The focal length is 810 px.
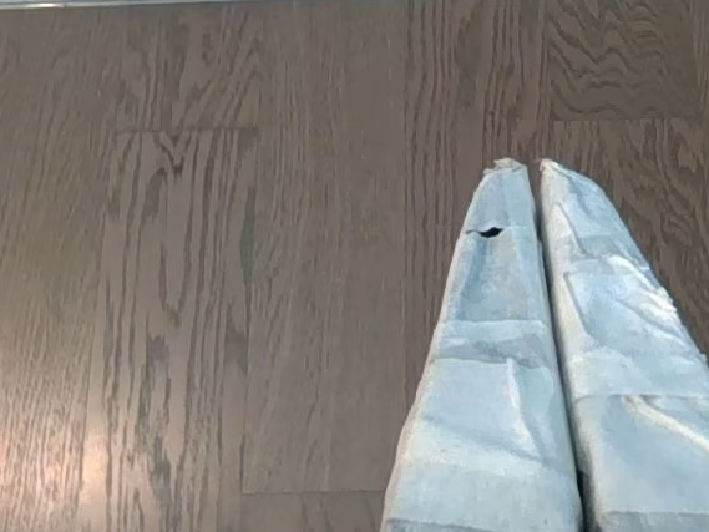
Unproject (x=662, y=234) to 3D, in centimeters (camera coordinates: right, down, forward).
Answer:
(25.5, -2.6, 64.6)

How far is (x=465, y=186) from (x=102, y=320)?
315 mm

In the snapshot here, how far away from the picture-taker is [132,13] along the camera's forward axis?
2.504 ft

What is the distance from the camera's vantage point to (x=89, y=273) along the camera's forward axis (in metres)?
0.70

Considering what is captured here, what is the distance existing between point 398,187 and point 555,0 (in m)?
0.23

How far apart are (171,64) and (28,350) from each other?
272 millimetres

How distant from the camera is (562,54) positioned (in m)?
0.70

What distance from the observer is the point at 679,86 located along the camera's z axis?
0.68m

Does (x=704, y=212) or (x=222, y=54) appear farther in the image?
(x=222, y=54)

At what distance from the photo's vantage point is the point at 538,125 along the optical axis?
684 millimetres

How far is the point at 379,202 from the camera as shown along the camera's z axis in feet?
2.25

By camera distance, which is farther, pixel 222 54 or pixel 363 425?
pixel 222 54

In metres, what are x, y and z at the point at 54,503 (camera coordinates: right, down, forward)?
(-0.227, 0.181, 0.662)

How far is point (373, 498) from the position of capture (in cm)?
62.7

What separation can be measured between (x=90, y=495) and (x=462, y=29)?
1.615ft

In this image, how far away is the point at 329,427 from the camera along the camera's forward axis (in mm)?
646

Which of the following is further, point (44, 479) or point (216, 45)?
point (216, 45)

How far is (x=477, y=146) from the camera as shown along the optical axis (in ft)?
2.25

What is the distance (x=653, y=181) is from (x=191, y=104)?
0.41 m

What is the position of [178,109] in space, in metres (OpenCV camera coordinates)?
(-0.152, -0.139, 0.733)

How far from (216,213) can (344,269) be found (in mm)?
121
